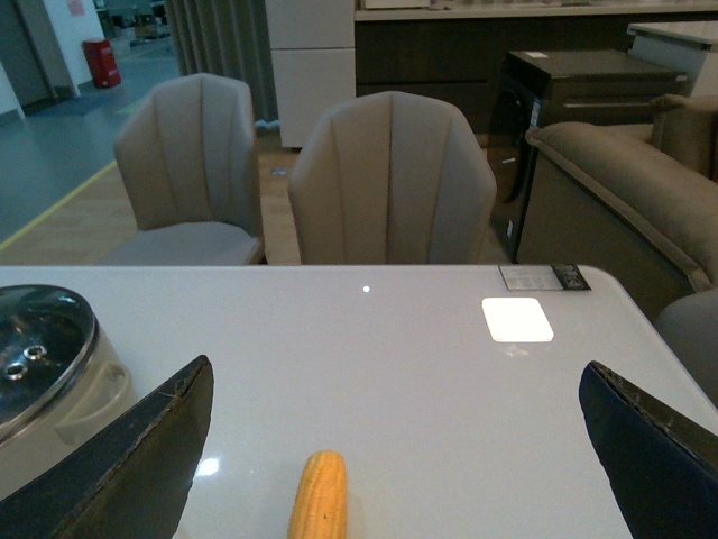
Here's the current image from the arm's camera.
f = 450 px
What distance lies between the corn and the tips of the gripper? A rough figure will do. It's 0.32 metres.
